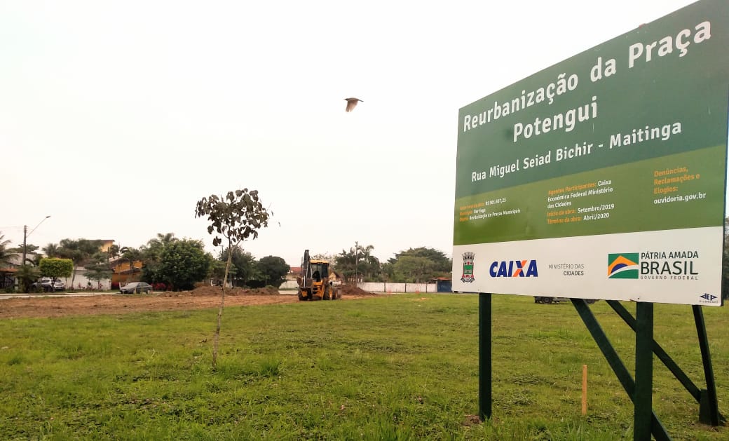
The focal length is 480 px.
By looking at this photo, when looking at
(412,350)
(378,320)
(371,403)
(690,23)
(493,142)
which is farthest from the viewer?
(378,320)

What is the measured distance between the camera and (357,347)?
1070cm

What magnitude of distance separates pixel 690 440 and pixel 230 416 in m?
4.82

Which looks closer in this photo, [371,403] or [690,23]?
[690,23]

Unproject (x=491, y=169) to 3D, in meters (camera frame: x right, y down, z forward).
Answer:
(1.28, -0.52, 4.87)

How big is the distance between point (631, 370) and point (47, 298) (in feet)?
125

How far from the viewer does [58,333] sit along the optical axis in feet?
41.4

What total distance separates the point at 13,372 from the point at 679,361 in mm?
11862

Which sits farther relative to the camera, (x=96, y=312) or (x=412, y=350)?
(x=96, y=312)

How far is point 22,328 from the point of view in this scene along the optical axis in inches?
550

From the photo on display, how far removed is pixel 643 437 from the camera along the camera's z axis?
334 cm

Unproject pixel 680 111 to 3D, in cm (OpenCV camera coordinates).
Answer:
(210, -72, 320)

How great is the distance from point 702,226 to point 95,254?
271ft

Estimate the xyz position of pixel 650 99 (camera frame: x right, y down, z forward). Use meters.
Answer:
(2.01, -0.85, 3.40)

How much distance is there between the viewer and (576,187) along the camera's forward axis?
12.8 feet

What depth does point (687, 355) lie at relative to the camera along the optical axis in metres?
10.1

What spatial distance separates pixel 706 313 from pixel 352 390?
68.2 feet

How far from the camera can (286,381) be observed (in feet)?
23.4

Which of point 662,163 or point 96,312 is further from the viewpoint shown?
point 96,312

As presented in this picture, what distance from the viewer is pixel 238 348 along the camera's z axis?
33.4ft

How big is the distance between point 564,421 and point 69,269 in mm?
60130

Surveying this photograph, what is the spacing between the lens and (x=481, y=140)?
506cm

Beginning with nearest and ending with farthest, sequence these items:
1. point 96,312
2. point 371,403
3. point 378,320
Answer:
point 371,403 → point 378,320 → point 96,312
